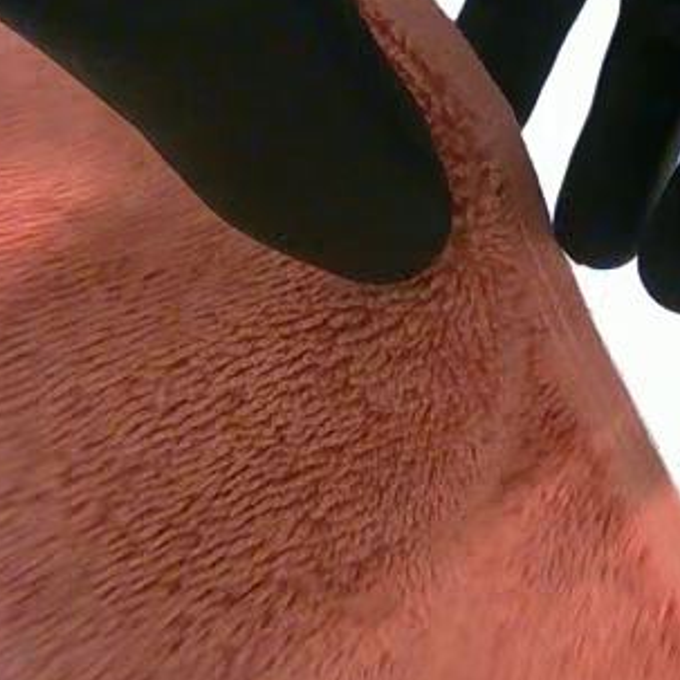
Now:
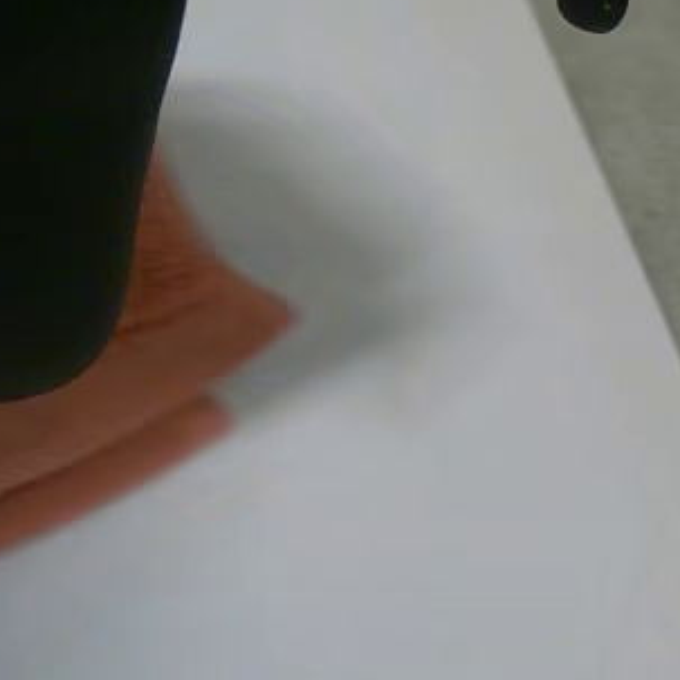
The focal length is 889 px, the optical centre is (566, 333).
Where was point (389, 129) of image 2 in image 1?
out of view
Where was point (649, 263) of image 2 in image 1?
out of view
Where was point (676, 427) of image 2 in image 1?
out of view
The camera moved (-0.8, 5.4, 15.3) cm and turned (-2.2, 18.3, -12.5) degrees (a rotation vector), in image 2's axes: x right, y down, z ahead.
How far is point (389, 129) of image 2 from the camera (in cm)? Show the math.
Match in image 1: out of view, so can't triangulate
Depth by eye: about 32.4 cm
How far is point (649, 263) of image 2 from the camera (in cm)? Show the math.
Match in image 1: out of view, so can't triangulate
Depth by eye: about 55.5 cm
